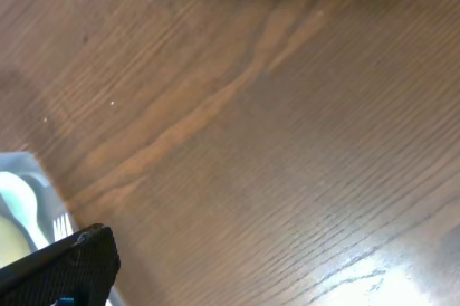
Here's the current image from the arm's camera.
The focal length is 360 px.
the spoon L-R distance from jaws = Left 9.6 inches.
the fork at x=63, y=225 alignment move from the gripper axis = Left 8.3 inches, then down 6.0 inches.
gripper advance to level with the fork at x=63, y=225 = 7.7 inches.
